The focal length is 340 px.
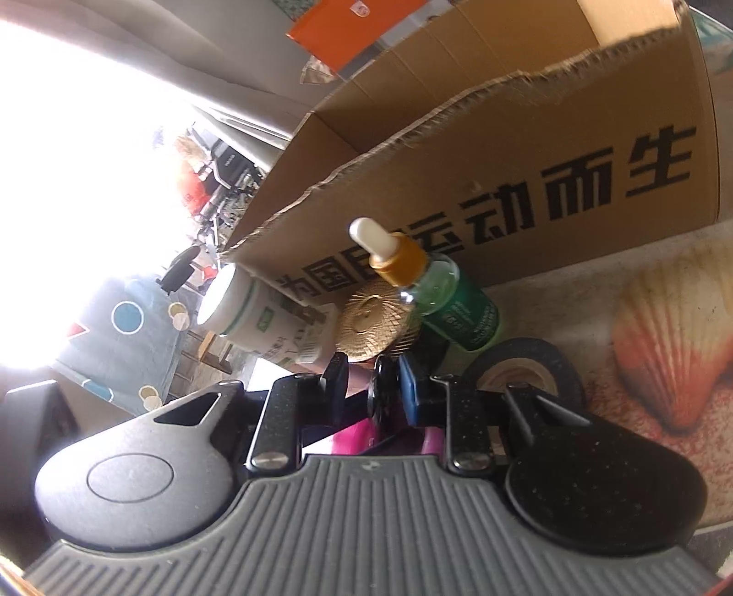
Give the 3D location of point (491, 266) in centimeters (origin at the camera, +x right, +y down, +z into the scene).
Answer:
(6.9, -0.8, 18.7)

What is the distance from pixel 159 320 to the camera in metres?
2.010

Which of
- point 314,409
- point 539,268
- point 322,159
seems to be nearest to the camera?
point 314,409

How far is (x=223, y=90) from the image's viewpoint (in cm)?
115.2

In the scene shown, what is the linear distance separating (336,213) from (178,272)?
191.0 cm

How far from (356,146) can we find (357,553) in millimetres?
413

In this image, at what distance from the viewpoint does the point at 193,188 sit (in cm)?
186.7

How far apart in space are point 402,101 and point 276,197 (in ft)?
0.553

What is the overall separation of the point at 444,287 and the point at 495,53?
252 millimetres

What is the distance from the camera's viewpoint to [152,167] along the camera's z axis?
79.73 inches

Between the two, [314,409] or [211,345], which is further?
[211,345]

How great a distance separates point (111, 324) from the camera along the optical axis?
1765 millimetres

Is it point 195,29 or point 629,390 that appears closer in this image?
point 629,390

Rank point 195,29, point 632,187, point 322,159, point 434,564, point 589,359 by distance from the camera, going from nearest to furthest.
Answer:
point 434,564 → point 632,187 → point 589,359 → point 322,159 → point 195,29

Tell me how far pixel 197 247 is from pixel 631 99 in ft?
6.825

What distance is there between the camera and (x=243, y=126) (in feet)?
4.300

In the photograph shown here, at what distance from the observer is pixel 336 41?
0.890 meters

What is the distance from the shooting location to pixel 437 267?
0.161 metres

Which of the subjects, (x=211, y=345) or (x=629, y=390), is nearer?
(x=629, y=390)

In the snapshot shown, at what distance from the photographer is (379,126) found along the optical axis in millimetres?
366

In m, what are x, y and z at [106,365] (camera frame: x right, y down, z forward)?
(-1.709, 0.550, 1.680)

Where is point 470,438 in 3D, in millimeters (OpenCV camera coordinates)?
(21, 33, 63)

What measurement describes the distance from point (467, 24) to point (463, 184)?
22.3cm
